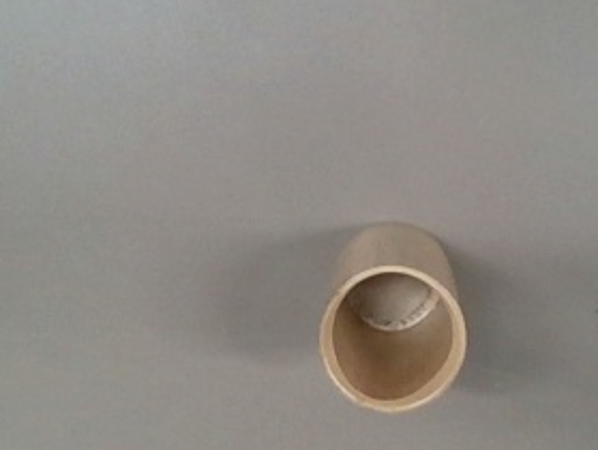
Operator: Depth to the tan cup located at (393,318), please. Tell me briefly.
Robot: Roughly 55.6cm.
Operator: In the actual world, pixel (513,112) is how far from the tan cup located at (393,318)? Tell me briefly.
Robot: Roughly 15.7cm in a straight line.
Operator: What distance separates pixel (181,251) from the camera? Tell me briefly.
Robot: Roughly 58.1cm from the viewpoint.
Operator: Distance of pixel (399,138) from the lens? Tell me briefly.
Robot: Depth: 54.7cm.
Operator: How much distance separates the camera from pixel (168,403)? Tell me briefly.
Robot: Approximately 60.6cm.
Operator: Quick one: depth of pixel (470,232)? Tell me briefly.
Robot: Depth: 55.5cm.
